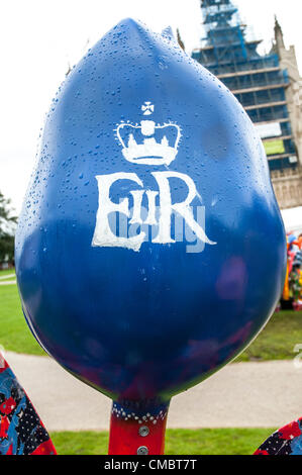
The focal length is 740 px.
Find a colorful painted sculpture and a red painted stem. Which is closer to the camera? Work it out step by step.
Colorful painted sculpture: at (146, 228), depth ≈ 156.0 cm
Red painted stem: at (137, 431), depth ≈ 181.0 cm
Comparison: 156.0 < 181.0
Closer: colorful painted sculpture
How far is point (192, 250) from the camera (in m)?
1.572
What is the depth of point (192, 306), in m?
1.583
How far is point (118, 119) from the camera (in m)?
1.656
